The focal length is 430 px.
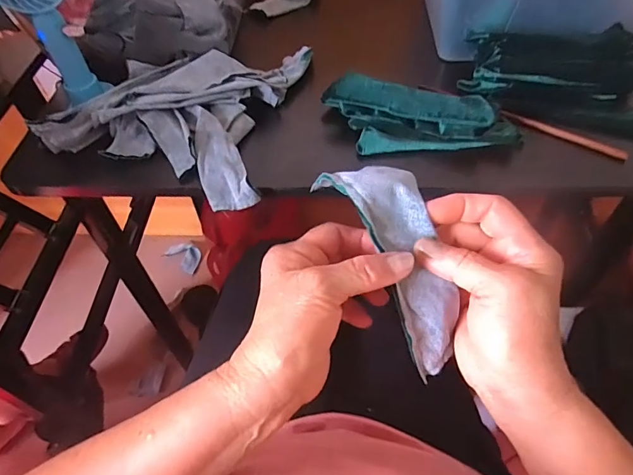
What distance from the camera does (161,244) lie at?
134.0 centimetres

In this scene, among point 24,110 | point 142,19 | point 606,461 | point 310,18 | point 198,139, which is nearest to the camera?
point 606,461

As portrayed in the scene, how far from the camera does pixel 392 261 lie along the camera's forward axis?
27.2 centimetres

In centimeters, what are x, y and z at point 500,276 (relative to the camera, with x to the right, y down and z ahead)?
(10.5, 2.2, 24.7)

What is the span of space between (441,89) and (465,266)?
0.430m

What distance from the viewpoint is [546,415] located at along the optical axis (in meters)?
0.243

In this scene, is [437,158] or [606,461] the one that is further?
[437,158]

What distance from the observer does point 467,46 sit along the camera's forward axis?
0.564 m

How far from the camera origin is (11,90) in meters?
0.588

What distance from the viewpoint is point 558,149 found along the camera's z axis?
0.471 m

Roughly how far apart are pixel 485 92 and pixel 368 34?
356mm

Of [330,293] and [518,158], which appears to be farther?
[518,158]

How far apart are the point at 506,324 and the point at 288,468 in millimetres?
168

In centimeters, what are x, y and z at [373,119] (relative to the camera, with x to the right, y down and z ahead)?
(6.5, -13.4, 49.0)

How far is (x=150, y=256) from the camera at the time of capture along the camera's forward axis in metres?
1.322

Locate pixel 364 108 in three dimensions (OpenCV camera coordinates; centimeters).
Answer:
(5.4, -14.6, 49.2)

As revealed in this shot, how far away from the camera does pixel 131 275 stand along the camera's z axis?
836mm

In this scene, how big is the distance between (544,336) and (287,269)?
0.501ft

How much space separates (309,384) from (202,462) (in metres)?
0.073

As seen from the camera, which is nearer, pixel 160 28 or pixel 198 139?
pixel 198 139

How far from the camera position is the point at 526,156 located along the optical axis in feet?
1.575

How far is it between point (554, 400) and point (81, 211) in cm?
75.0

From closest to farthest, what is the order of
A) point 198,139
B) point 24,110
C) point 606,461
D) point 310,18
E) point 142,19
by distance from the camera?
point 606,461 → point 198,139 → point 142,19 → point 24,110 → point 310,18
